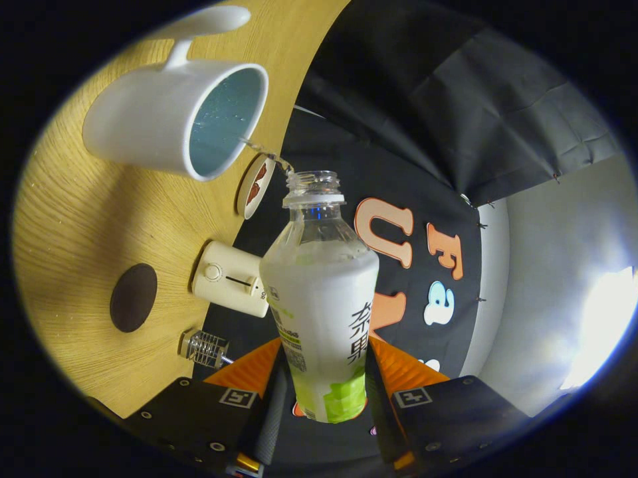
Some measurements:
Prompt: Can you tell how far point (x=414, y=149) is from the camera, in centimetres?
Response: 101.9 cm

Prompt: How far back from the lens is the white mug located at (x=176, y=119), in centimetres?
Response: 5.7 cm

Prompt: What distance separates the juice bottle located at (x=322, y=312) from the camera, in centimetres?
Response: 8.6 cm

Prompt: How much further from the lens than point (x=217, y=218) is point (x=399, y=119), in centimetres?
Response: 44.7 cm

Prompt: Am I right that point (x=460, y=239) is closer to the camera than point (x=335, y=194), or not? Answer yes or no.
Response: no

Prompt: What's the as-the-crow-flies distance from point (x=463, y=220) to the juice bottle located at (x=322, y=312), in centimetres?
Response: 149.5 cm

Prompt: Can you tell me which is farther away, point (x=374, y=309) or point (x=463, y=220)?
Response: point (x=463, y=220)

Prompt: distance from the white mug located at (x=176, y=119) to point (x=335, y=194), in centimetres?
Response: 7.9 cm

